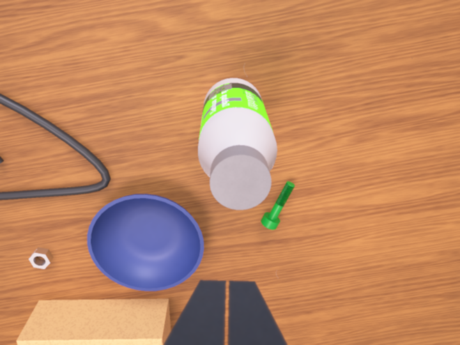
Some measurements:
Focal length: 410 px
### Determine how far the end effector tips are from the bowl seen at x=145, y=242. Report lengths in inches. No need to be exact.
11 inches.

### quick check: the bolt seen at x=277, y=207 left or right of the tool tip
Right.

### If the hand keeps moving straight where it points, how far until the fingertips are level with the bottle seen at x=236, y=144? Report lengths in inches. No need to be exact.
4 inches.

